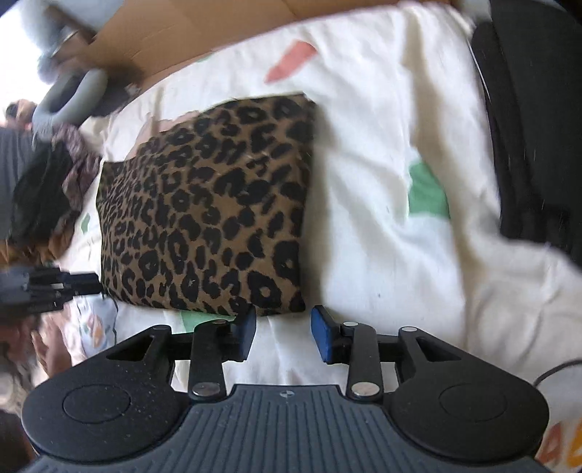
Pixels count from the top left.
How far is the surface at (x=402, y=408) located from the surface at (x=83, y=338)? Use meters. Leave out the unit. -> 0.449
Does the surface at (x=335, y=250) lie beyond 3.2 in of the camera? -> Yep
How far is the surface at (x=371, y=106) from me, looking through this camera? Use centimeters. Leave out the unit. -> 18.1
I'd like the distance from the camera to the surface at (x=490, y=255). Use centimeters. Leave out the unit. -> 13.1
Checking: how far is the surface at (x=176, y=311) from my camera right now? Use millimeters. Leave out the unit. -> 217
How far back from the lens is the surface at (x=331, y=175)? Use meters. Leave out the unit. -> 0.174
